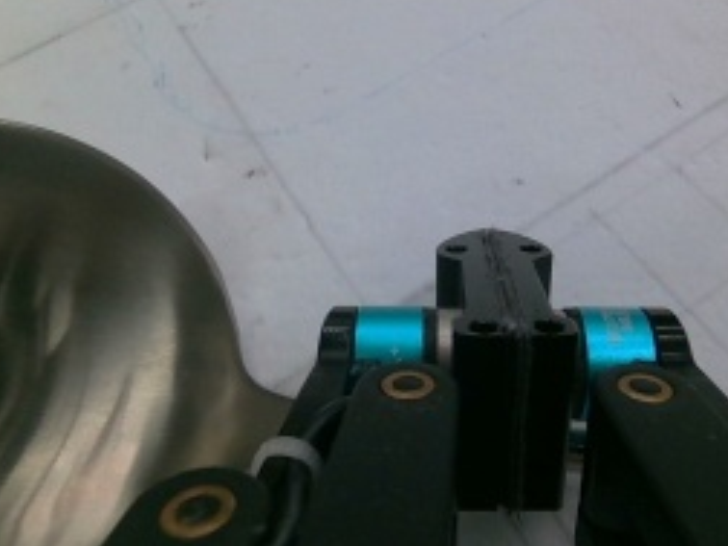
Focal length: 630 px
Question: how far pixel x=535, y=218 from pixel x=420, y=362
Measure in inches.
Answer: 2.1 in

Question: how much further is pixel x=535, y=218 than pixel x=616, y=498 from the cam
Measure in inches.
Answer: 2.2 in

Question: Along the viewing direction, how far away is pixel x=125, y=440? Measure in inches.
Answer: 3.9 in

Question: From the camera's point of view, how much farther is pixel x=200, y=33 than pixel x=631, y=359? Measure in inches.
Answer: 3.6 in

Question: how far away is pixel x=70, y=527 from the camera in this shot
Measure in inches.
Answer: 3.7 in

Question: So how far away from us is pixel x=420, y=362 in this picture? Measure in inches.
Answer: 3.2 in

